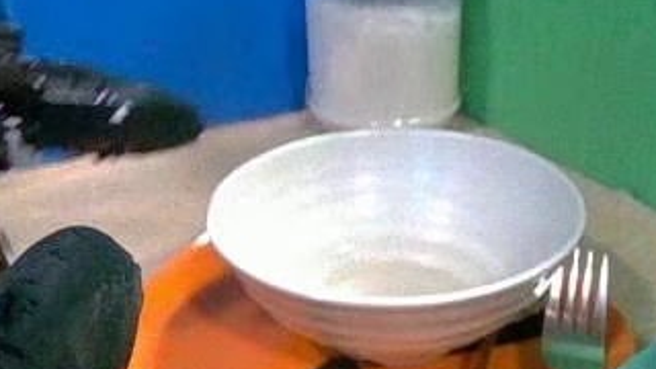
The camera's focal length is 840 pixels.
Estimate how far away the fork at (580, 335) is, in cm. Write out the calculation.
True span ≈ 2.5 cm
Opposite edges: (542, 334), (605, 337)
Span in pixels = √((605 − 542)² + (337 − 334)²) = 63 px
Depth = focal length × true span / span in pixels = 840 × 2.5 / 63 = 33.3 cm
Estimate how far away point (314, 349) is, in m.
0.36
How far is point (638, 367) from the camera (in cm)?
25.3
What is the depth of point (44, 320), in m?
0.08
